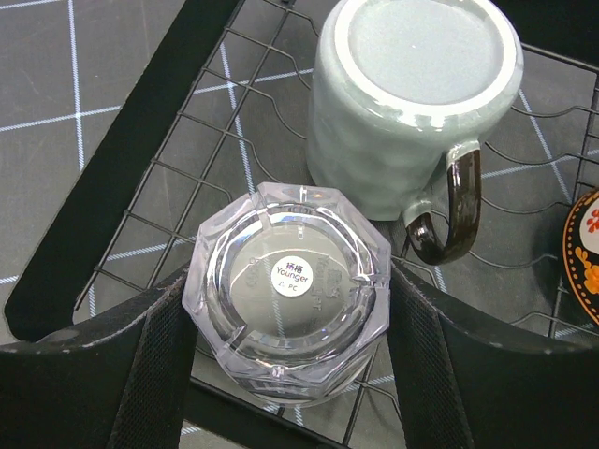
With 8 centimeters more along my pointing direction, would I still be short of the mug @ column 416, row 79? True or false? False
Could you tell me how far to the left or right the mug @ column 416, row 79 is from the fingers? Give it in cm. 4.7 to the right
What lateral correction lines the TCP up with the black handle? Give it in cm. 6.6 to the right
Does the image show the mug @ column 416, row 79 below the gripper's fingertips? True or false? False
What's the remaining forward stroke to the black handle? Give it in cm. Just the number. 2.4
